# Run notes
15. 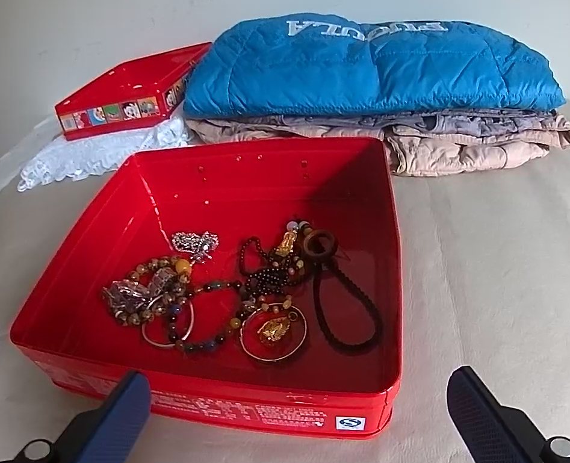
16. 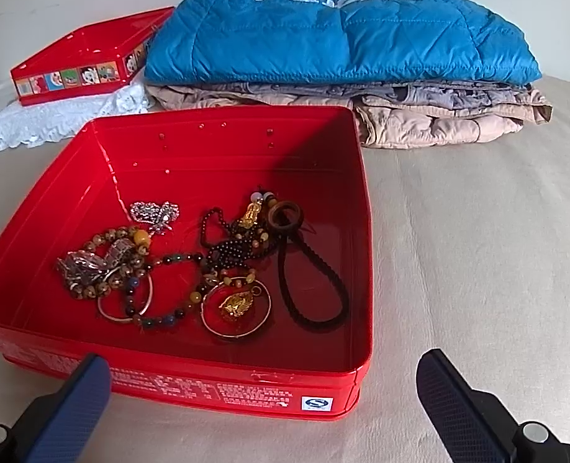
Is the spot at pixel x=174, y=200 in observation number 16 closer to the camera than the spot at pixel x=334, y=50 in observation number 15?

Yes

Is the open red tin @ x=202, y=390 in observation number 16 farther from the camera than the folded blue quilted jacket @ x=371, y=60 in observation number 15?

No

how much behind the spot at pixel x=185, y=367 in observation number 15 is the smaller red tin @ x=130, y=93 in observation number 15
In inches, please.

10.1

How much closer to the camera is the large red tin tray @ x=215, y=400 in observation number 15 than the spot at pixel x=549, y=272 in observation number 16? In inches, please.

3.3

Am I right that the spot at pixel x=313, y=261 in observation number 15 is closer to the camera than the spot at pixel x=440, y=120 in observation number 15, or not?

Yes

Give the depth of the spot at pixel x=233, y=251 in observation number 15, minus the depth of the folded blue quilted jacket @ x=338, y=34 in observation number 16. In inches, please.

-2.1

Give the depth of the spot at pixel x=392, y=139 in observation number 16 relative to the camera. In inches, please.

14.2

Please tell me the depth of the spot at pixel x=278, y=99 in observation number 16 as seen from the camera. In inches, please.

16.1

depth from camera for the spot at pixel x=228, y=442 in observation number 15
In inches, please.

7.7

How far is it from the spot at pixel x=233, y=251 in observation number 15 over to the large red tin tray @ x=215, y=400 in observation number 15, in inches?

6.6

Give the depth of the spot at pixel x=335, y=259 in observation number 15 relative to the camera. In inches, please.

11.8

